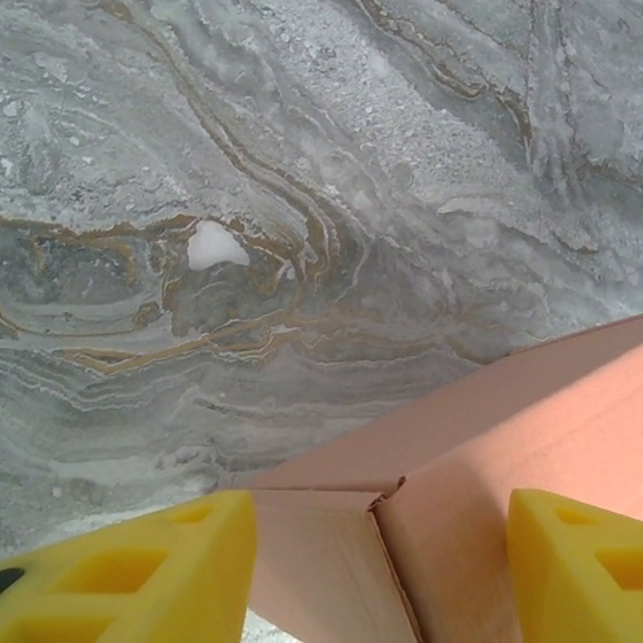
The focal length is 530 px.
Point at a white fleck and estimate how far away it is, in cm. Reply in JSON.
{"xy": [212, 247], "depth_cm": 18.5}
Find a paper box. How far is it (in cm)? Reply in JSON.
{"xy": [635, 415], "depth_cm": 12.5}
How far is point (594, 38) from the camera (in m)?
0.364
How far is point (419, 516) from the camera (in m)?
0.087
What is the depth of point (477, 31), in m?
0.294
